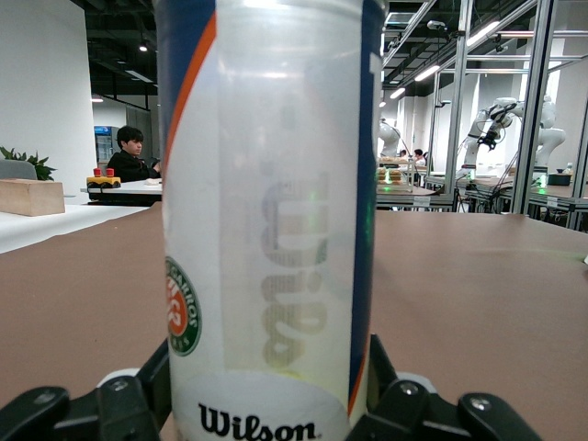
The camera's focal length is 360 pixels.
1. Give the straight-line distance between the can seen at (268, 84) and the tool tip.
12.3 centimetres
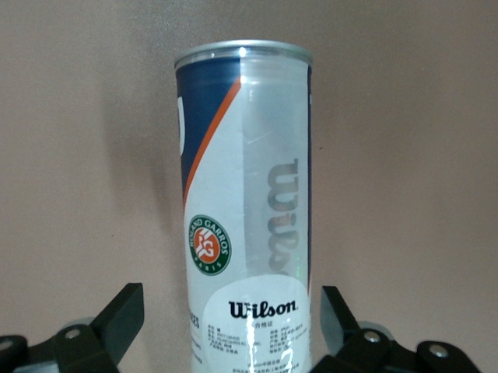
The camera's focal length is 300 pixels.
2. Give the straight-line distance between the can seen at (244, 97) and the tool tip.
10.8 centimetres
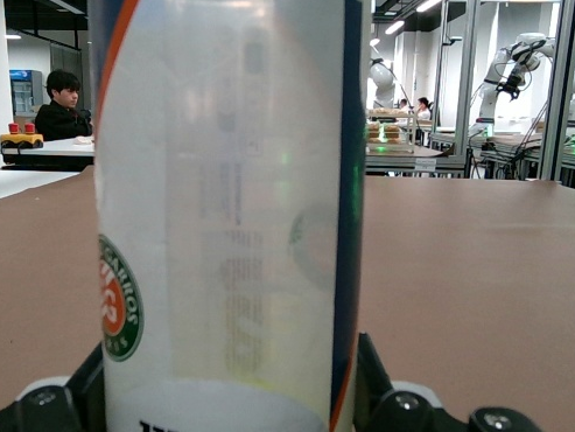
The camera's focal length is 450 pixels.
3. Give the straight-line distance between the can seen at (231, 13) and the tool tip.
12.4 centimetres
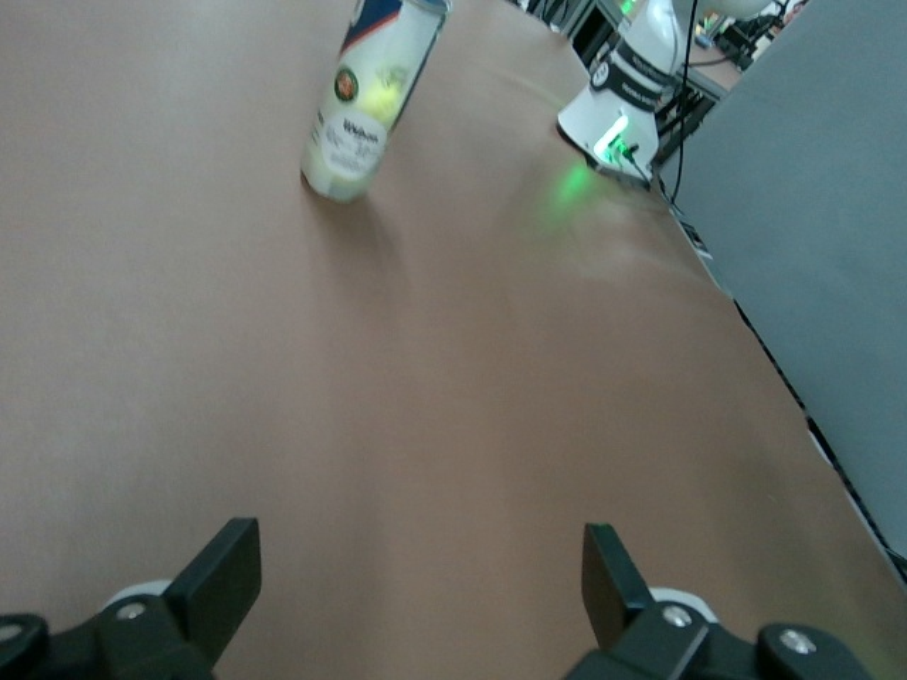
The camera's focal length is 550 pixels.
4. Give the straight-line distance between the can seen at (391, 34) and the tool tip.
43.2 centimetres
